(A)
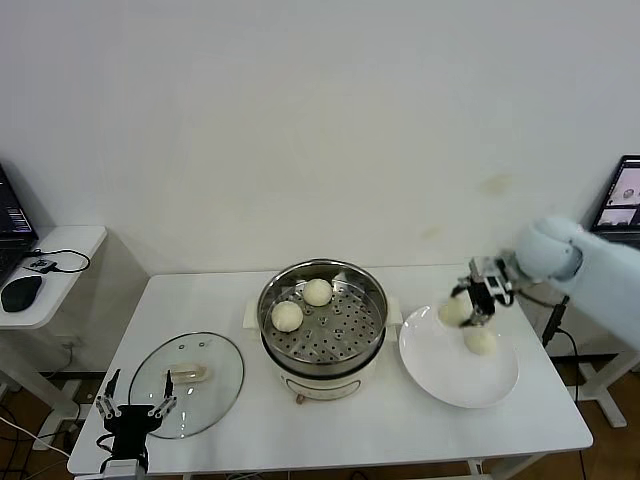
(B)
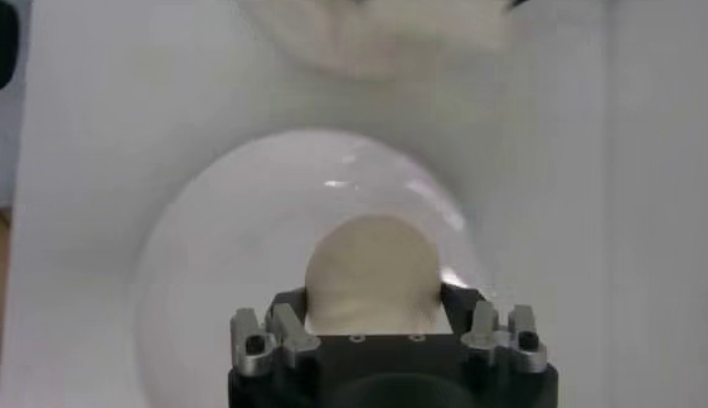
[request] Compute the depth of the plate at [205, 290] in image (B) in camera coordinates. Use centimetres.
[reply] Approx. 35.3 centimeters
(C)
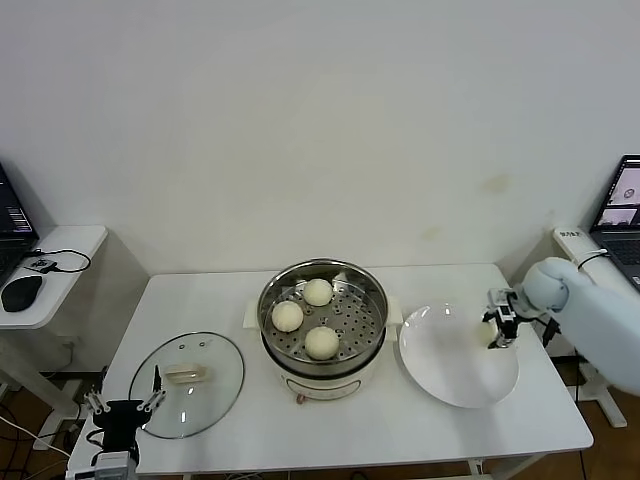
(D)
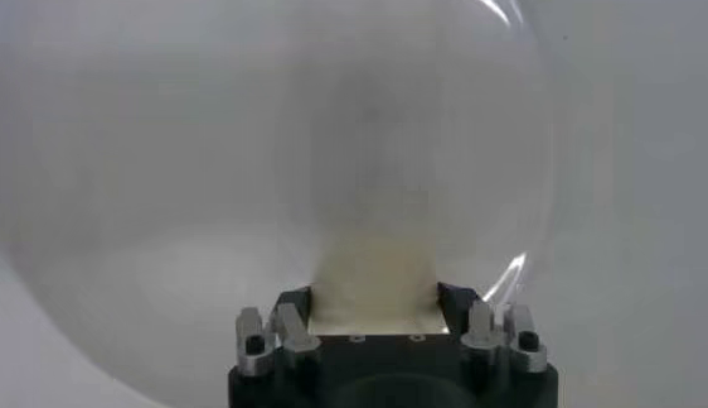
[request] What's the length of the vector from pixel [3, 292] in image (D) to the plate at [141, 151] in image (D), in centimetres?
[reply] Approx. 10.1 centimeters
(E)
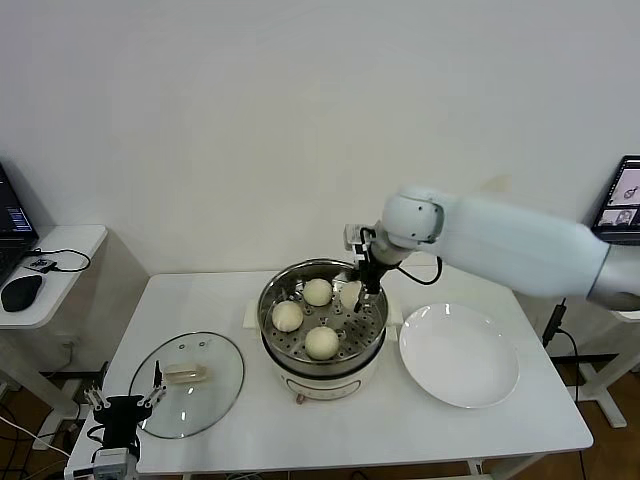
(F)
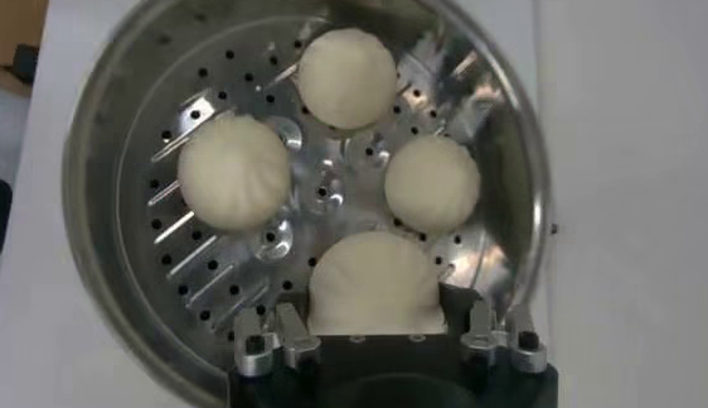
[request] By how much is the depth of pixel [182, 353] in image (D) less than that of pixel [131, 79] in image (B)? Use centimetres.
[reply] 11.7 centimeters
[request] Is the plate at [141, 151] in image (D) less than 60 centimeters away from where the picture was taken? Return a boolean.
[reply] True
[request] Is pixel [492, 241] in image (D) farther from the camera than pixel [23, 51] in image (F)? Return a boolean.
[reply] False
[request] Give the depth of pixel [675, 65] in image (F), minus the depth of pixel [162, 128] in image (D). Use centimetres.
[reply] 36.9 centimeters
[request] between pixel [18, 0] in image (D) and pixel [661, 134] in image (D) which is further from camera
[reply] Pixel [661, 134] in image (D)
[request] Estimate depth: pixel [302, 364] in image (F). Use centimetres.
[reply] Approx. 14.7 centimeters
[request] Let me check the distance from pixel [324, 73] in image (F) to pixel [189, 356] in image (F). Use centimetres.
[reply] Approx. 20.8 centimeters
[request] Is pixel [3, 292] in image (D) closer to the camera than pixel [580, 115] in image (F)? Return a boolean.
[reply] True
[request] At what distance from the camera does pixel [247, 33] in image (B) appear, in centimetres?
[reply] Approx. 38.1 centimeters
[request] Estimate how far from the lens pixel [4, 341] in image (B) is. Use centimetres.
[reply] Approx. 31.9 centimeters
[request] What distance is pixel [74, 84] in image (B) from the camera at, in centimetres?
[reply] Approx. 34.1 centimeters
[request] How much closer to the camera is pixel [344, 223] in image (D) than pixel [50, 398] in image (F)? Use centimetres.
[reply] 12.1 centimeters
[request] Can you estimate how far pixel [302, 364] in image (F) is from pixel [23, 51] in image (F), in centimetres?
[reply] Approx. 124.7 centimeters
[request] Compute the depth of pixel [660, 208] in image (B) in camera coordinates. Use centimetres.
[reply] Approx. 44.1 centimeters
